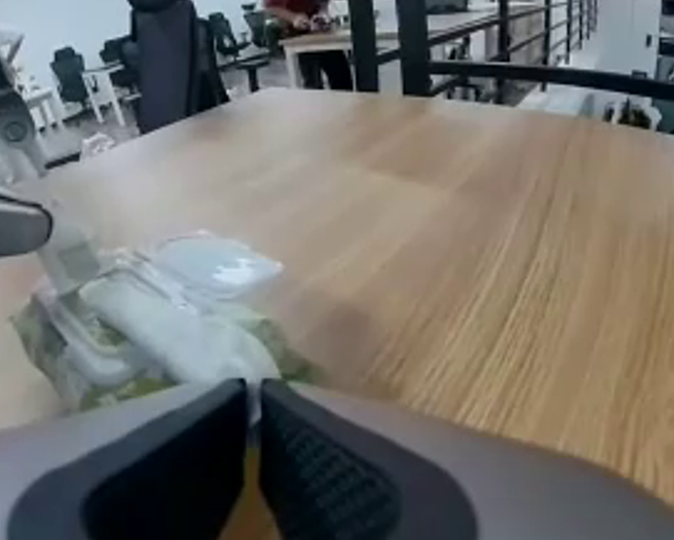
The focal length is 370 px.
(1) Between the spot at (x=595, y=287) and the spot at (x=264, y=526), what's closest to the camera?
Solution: The spot at (x=264, y=526)
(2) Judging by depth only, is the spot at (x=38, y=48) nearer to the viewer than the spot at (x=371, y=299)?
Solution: No
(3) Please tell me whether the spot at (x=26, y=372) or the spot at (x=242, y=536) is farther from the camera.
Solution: The spot at (x=26, y=372)
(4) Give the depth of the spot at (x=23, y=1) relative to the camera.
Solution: 3.076 metres
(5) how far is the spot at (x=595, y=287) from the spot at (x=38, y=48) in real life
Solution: 6.134 metres
